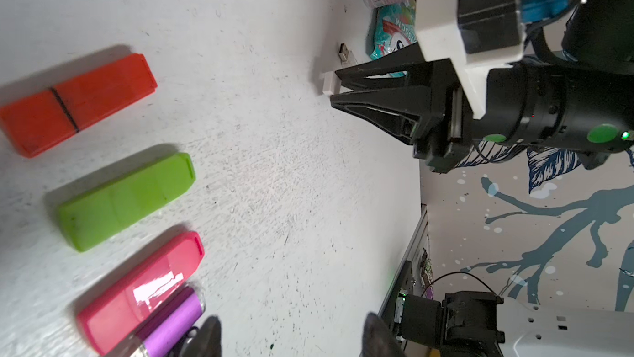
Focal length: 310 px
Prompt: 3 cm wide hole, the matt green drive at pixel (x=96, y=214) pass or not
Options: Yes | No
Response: Yes

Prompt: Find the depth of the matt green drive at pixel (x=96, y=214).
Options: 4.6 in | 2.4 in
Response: 4.6 in

